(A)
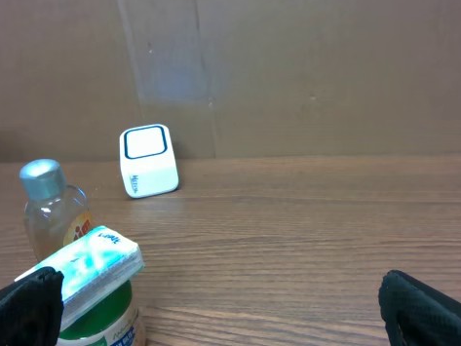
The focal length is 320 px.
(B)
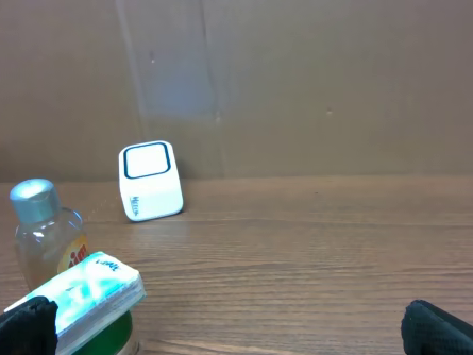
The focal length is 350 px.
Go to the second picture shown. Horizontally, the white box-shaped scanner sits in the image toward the left.
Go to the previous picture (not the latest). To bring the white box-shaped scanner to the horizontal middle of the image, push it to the right.
